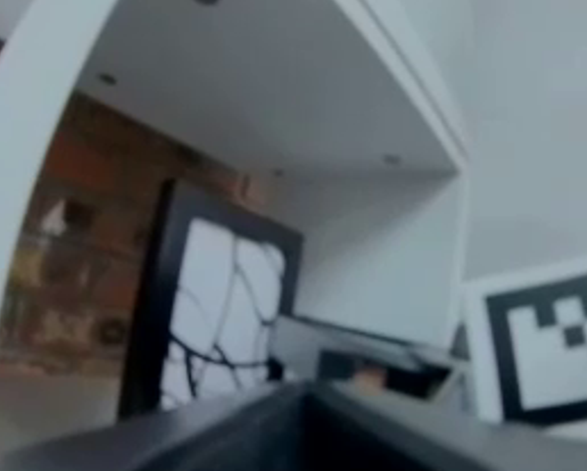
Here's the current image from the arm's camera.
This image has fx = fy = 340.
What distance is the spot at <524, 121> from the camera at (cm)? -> 48.4
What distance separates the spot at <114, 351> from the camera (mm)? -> 338
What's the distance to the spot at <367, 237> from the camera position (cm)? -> 28.8
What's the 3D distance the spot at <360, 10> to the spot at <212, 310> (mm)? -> 161
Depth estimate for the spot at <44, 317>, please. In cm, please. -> 28.4
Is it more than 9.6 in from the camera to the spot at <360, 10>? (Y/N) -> N
